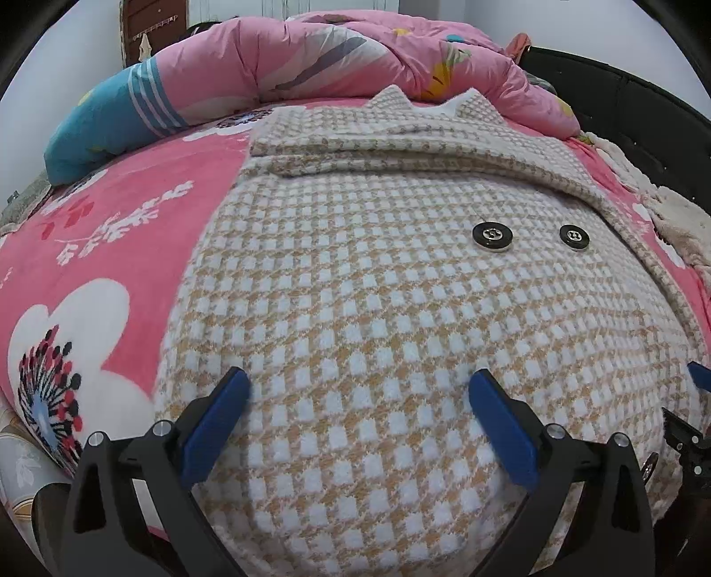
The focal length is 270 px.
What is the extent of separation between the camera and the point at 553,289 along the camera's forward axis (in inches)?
4.97

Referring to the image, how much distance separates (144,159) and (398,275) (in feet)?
1.74

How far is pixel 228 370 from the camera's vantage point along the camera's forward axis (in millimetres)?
105

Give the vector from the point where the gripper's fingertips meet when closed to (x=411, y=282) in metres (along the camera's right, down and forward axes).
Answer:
(0.027, -0.043, 0.002)

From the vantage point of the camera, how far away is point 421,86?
0.51 m

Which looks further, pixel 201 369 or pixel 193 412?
pixel 201 369

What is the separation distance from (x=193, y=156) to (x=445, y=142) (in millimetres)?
327

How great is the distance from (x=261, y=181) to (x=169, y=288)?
103 millimetres

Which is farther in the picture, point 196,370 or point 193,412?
point 196,370

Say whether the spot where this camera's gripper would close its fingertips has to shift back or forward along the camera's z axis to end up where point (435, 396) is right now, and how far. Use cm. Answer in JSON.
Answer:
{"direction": "back", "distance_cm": 3.1}

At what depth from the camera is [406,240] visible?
0.505 feet

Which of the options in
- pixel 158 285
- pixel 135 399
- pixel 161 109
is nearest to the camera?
pixel 135 399

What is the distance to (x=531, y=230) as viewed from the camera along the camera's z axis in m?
0.16

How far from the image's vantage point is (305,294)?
0.429 ft

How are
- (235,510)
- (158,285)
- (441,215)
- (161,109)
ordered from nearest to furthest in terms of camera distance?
(235,510) → (158,285) → (441,215) → (161,109)

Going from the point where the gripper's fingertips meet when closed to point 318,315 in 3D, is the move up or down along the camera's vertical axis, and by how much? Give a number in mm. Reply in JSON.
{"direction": "up", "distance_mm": 27}

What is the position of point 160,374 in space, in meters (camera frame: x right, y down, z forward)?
(-0.084, 0.033, 0.092)

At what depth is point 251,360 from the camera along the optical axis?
4.34 inches

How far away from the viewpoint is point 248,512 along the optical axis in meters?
0.07

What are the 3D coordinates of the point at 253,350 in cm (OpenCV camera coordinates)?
(-4.5, 2.3, 11.3)

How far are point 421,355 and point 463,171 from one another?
0.18 m

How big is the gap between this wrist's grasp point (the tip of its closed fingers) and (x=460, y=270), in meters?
0.07

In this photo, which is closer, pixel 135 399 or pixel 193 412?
pixel 193 412

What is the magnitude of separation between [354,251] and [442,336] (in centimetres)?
6.6

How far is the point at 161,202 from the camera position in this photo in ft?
0.67

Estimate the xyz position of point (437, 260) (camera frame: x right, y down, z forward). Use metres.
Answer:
(0.044, -0.021, 0.143)

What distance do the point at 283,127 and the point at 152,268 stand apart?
0.16m
